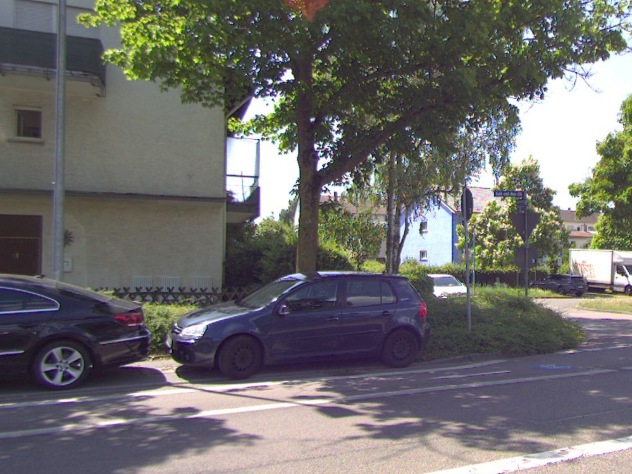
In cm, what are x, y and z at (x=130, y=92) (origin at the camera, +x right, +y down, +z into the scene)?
(-496, -381, 1851)

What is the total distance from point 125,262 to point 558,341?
11.9 metres

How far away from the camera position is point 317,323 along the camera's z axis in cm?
959

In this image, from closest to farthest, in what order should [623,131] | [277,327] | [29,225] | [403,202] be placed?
[277,327] < [29,225] < [403,202] < [623,131]

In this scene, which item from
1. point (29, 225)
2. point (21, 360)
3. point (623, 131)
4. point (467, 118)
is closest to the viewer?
point (21, 360)

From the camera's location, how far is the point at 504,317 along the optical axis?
1220 centimetres

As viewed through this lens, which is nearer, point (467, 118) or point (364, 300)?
point (364, 300)

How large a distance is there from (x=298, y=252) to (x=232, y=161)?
7875 mm

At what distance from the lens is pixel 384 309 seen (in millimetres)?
9951

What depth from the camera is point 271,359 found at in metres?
9.82

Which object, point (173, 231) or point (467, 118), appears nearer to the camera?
point (467, 118)

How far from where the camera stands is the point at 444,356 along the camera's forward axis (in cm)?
1054

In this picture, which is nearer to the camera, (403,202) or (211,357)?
(211,357)

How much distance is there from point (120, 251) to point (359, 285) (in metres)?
9.20

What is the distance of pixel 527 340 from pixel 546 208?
31582 mm

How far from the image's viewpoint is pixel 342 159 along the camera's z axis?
510 inches

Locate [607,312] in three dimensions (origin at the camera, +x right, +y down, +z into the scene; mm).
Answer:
(9748, 2439, 19552)

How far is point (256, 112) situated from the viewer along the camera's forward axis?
15510 millimetres

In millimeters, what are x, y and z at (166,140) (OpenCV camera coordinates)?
(-4061, -2598, 18656)

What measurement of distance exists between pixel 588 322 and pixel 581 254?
100 ft

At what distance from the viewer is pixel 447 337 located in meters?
11.1

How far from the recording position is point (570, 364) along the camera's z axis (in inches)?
347

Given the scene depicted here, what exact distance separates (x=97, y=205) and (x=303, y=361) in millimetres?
10245
